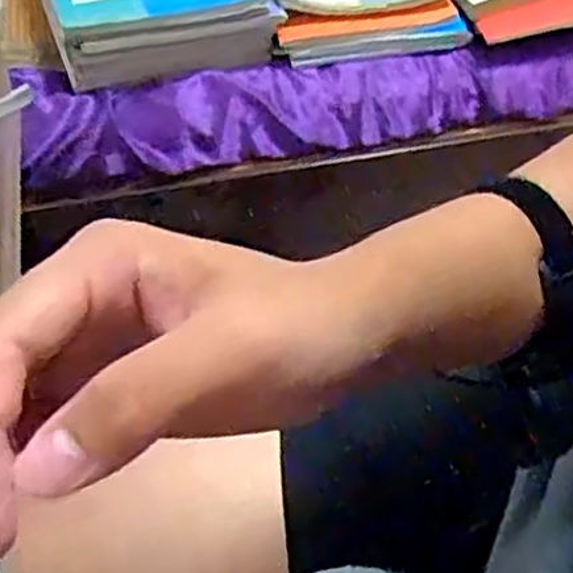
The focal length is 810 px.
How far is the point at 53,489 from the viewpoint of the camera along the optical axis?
207 millimetres

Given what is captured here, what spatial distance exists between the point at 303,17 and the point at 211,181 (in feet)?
0.696

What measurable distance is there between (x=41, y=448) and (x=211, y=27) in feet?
2.374

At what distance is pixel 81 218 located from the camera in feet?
2.803

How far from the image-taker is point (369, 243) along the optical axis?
0.967 ft

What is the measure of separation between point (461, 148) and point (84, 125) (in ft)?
1.380

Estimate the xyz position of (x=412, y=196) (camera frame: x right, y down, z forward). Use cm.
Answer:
(15.0, -10.6, 95.4)

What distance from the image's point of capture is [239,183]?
90.3 centimetres

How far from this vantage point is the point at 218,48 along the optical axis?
87.8 centimetres

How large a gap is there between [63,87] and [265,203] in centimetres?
24.5

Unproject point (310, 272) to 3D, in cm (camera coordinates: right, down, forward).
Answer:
(0.8, -0.5, 26.3)

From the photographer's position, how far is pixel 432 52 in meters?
0.930

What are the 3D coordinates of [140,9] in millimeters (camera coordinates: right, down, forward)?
(-151, -286, 839)

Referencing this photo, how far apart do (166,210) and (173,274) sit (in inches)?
26.14

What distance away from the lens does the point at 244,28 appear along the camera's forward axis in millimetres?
871

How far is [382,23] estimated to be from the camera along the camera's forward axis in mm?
911

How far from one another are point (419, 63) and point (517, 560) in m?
0.653

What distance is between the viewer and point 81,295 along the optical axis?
232 mm
